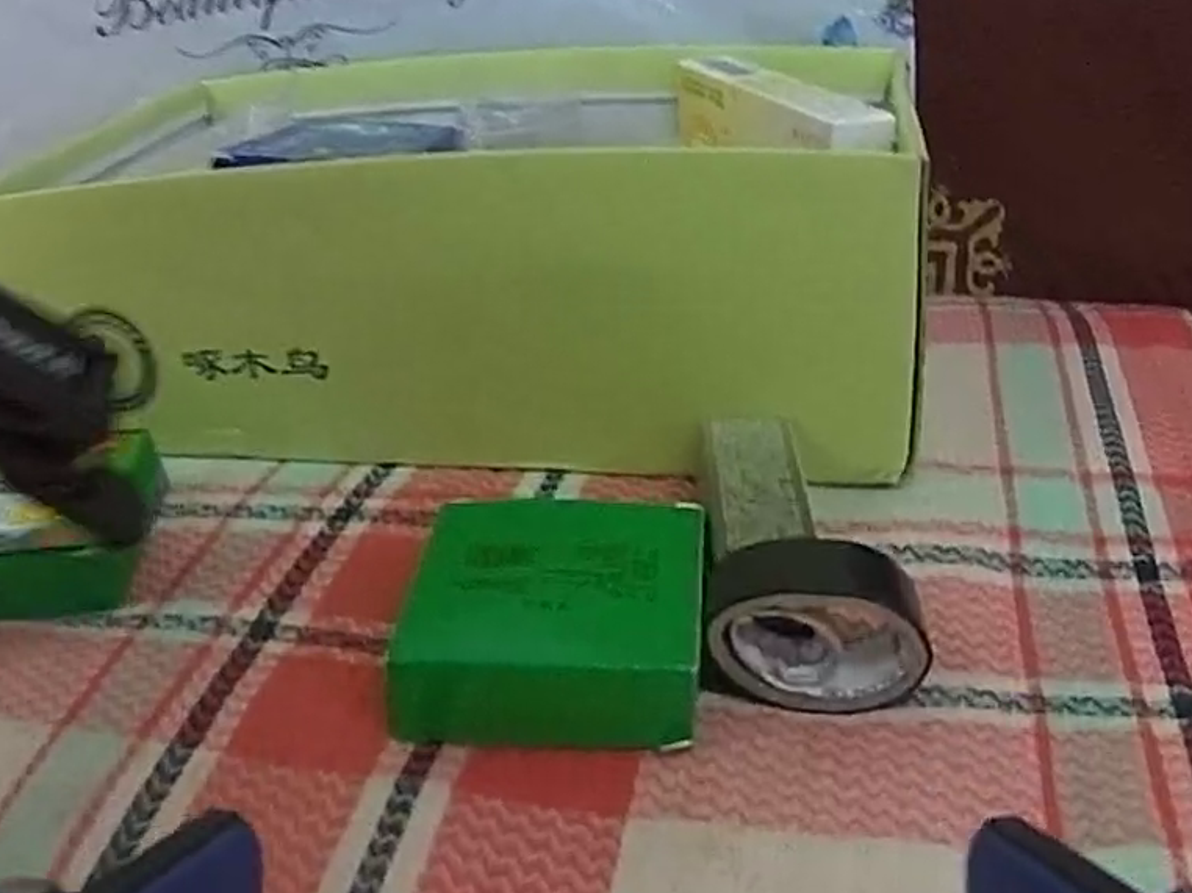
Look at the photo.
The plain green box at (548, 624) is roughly 2.4 inches across.
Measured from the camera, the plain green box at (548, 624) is 9.0 inches away.
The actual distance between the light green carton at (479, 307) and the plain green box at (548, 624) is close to 4.0 inches.
